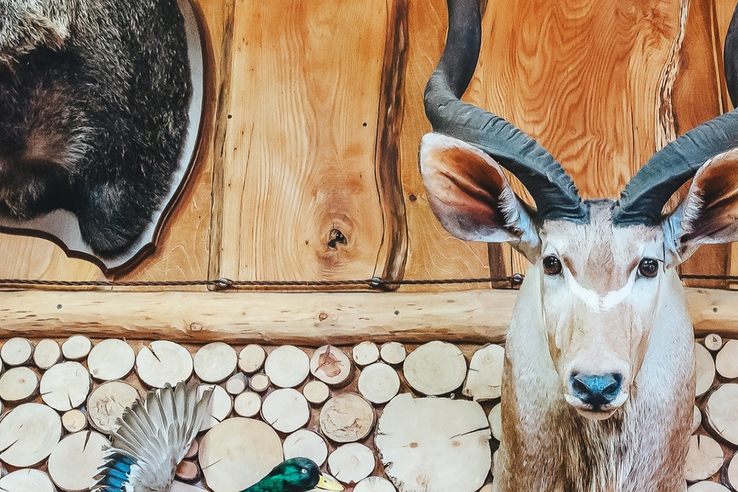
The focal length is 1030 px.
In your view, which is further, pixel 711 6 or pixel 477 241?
pixel 711 6

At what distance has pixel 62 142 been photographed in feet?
9.40

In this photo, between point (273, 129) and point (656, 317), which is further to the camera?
point (273, 129)

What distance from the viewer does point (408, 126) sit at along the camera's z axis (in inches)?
110

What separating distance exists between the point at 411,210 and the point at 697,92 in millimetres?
848

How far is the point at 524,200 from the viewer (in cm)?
270

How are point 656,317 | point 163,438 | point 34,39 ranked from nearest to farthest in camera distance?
point 656,317 < point 163,438 < point 34,39

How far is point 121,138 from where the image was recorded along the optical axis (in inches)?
112

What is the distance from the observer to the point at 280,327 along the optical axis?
2570mm

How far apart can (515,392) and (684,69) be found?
1142mm

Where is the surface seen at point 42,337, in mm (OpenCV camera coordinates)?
(-805, 231, 2633)

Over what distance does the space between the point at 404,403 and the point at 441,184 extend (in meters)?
0.64

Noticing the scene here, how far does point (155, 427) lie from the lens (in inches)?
96.8

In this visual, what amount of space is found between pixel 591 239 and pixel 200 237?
117 centimetres

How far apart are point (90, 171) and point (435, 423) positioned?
3.79 ft

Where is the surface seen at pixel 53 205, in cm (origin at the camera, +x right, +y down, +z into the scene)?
(-83, -10, 282)

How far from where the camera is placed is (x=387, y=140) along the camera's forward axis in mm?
2798

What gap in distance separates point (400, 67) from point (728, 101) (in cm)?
91

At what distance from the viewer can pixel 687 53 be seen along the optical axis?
280cm

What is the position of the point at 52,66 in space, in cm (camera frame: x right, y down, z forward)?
(-85, -48, 291)

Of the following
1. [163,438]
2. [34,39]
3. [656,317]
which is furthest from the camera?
[34,39]

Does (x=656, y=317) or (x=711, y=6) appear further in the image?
(x=711, y=6)

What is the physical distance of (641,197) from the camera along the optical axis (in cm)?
198
